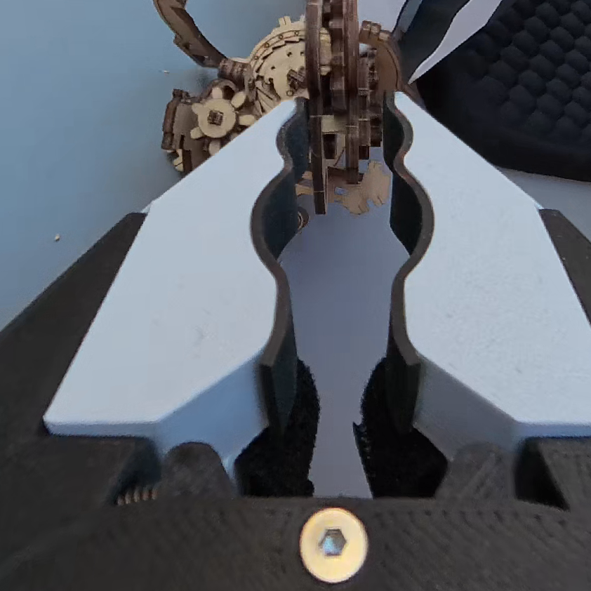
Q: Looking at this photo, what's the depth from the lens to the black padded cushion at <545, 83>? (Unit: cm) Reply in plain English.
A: Looking through the camera, the black padded cushion at <545, 83> is about 26.4 cm away.
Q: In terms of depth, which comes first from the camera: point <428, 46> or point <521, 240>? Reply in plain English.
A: Of point <428, 46> and point <521, 240>, the lower depth value goes to point <521, 240>.
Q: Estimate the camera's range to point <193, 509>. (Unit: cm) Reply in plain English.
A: The camera depth at point <193, 509> is 6.1 cm.
